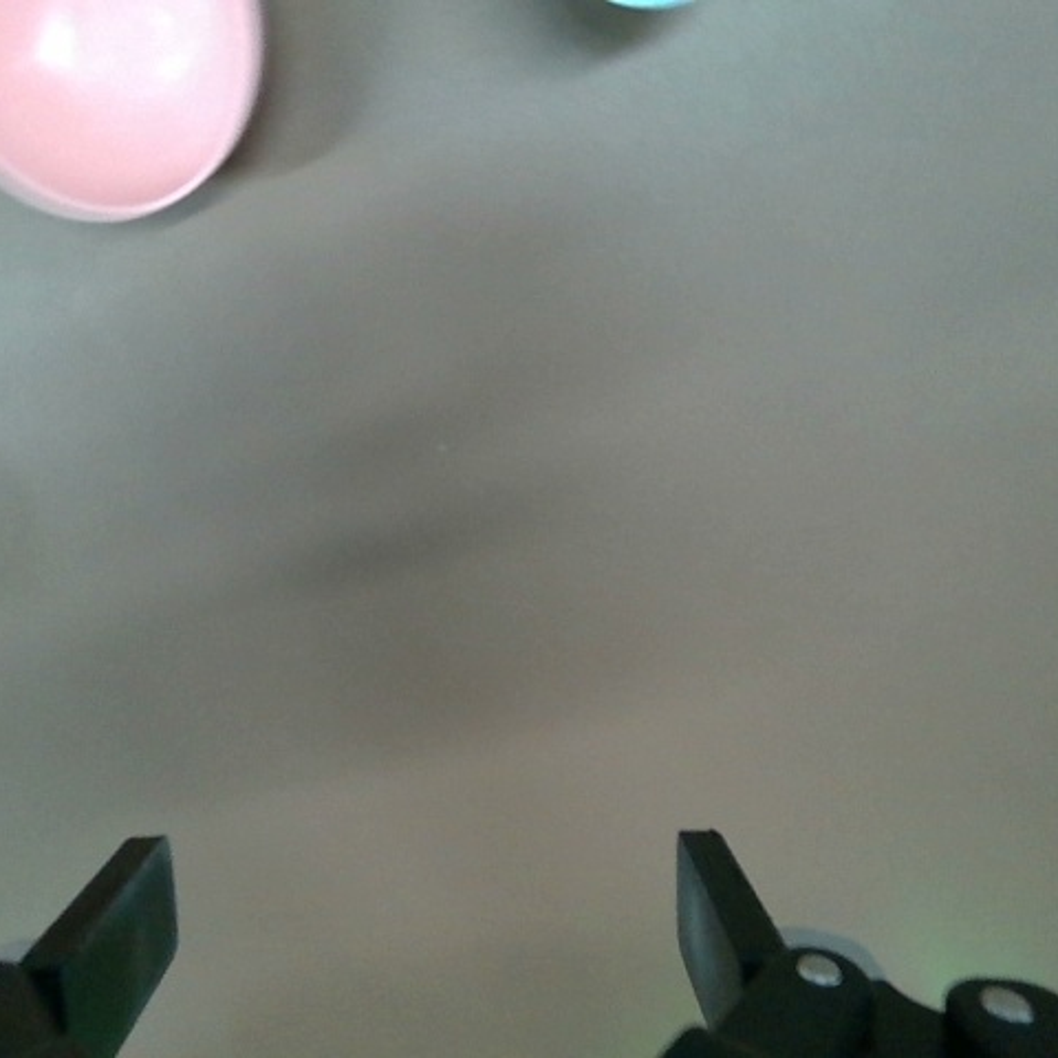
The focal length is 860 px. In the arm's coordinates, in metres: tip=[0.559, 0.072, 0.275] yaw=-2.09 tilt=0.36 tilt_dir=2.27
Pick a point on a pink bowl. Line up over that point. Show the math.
Pink bowl: pixel (80, 102)
Spot straight below the gripper: (528, 405)
Offset right in the image ≈ -0.188 m
Offset up in the image ≈ 0.136 m
Image right, in the arm's axes = (cos(yaw), sin(yaw)) = (cos(-2.09), sin(-2.09)) = (-0.496, -0.868)
Image up, in the arm's axes = (-sin(yaw), cos(yaw)) = (0.868, -0.496)
Move = offset right × image right + offset up × image up = -0.188 × (-0.496, -0.868) + 0.136 × (0.868, -0.496) = (0.211, 0.096) m
Target = tip + move = (0.559, 0.072) + (0.211, 0.096) = (0.770, 0.168) m
Distance to move = √(0.211² + 0.096²) = 0.232 m
Lined up before the move (within 0.02 m)? 0.232 ≥ 0.02, so no
